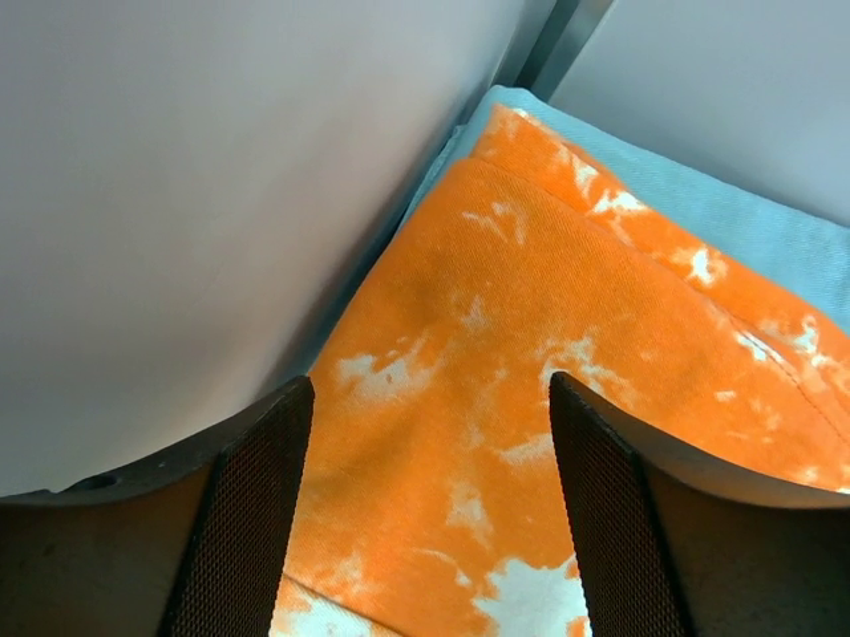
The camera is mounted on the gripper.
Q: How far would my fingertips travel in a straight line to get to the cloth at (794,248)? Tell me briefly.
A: It's 21.1 centimetres.
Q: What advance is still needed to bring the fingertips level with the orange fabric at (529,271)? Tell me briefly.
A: Roughly 5.0 centimetres ahead of the tips.
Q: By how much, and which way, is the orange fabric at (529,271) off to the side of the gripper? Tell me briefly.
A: 3.6 centimetres to the right to line up with the orange fabric at (529,271).
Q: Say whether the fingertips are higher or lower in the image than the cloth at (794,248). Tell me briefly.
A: The fingertips are lower in the image.
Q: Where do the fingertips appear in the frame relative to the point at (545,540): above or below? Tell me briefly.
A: The fingertips appear above the point at (545,540) in the frame.
